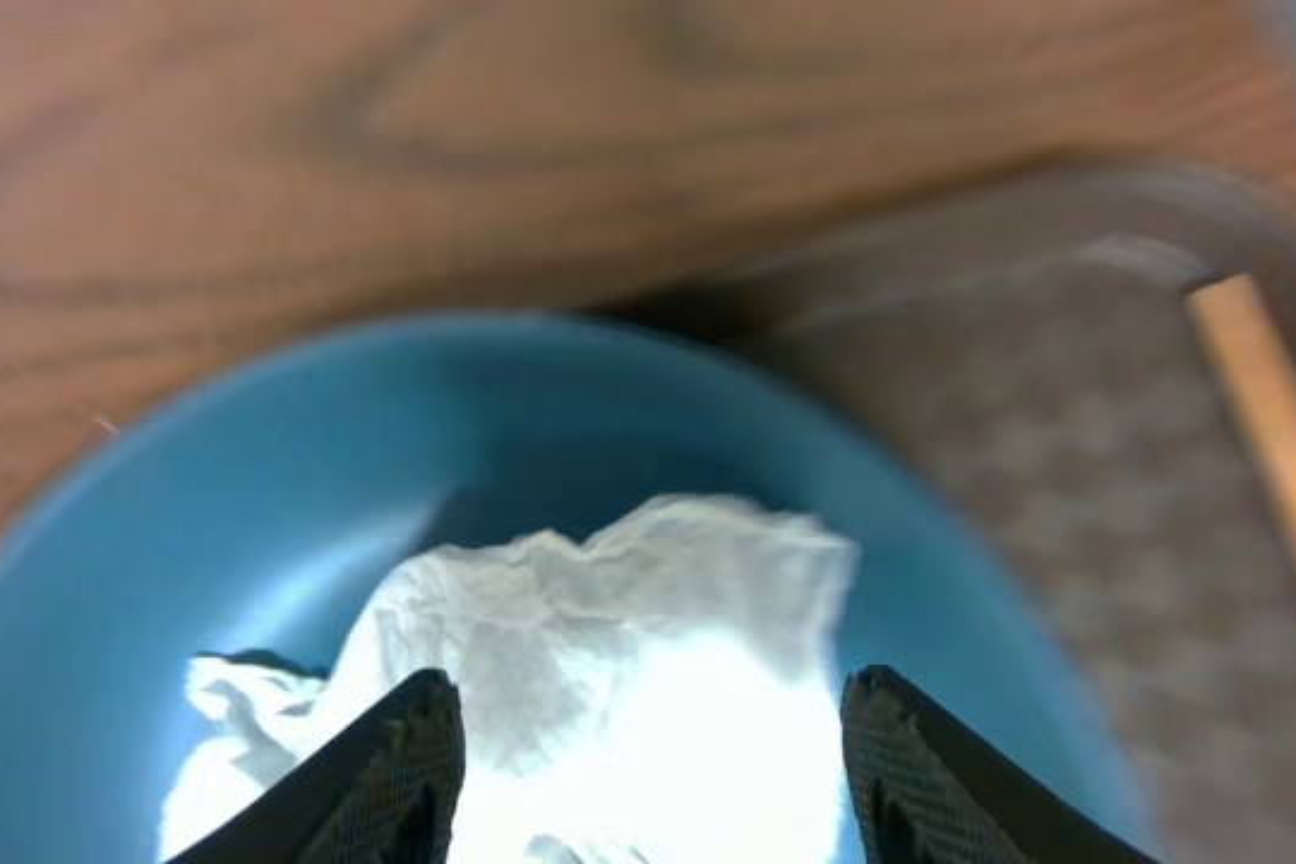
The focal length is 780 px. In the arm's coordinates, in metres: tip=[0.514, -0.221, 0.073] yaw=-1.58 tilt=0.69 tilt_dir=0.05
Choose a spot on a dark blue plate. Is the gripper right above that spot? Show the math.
Dark blue plate: pixel (471, 430)
Spot straight below the gripper: (649, 682)
Offset right in the picture ≈ -0.035 m
Offset up in the picture ≈ 0.047 m
Picture right, in the arm's axes = (cos(yaw), sin(yaw)) = (cos(-1.58), sin(-1.58)) = (-0.009, -1.000)
Picture up, in the arm's axes = (-sin(yaw), cos(yaw)) = (1.000, -0.009)
Move = offset right · picture right + offset up · picture up = -0.035 · (-0.009, -1.000) + 0.047 · (1.000, -0.009) = (0.047, 0.035) m
Goal = tip + move = (0.514, -0.221) + (0.047, 0.035) = (0.561, -0.186) m
Length of the move = √(0.047² + 0.035²) = 0.059 m
Lined up (within 0.02 m)? 0.059 ≥ 0.02, so no
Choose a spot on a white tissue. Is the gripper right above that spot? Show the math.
White tissue: pixel (630, 646)
Spot straight below the gripper: (649, 682)
Offset right in the picture ≈ -0.004 m
Offset up in the picture ≈ 0.006 m
Picture right, in the arm's axes = (cos(yaw), sin(yaw)) = (cos(-1.58), sin(-1.58)) = (-0.009, -1.000)
Picture up, in the arm's axes = (-sin(yaw), cos(yaw)) = (1.000, -0.009)
Move = offset right · picture right + offset up · picture up = -0.004 · (-0.009, -1.000) + 0.006 · (1.000, -0.009) = (0.006, 0.004) m
Goal = tip + move = (0.514, -0.221) + (0.006, 0.004) = (0.520, -0.217) m
Length of the move = √(0.006² + 0.004²) = 0.007 m
Lined up (within 0.02 m)? 0.007 < 0.02, so yes
